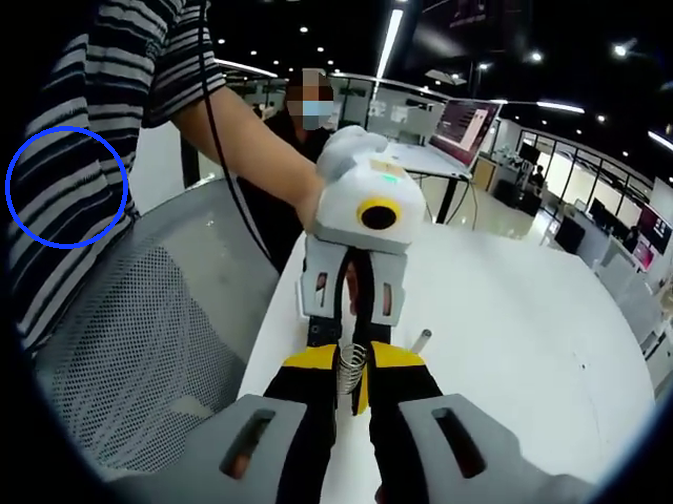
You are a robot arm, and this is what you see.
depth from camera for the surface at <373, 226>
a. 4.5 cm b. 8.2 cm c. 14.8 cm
c. 14.8 cm
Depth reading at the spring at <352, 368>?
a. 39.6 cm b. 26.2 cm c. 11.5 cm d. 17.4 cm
c. 11.5 cm
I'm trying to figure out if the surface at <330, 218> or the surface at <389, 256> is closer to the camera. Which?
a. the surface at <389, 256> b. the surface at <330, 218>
b. the surface at <330, 218>
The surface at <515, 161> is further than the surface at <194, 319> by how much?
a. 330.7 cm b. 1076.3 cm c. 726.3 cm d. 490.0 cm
a. 330.7 cm
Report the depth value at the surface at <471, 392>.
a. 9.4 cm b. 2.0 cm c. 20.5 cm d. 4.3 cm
c. 20.5 cm
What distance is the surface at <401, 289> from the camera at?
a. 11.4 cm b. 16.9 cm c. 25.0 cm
b. 16.9 cm
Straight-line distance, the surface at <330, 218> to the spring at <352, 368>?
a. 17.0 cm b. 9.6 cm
b. 9.6 cm
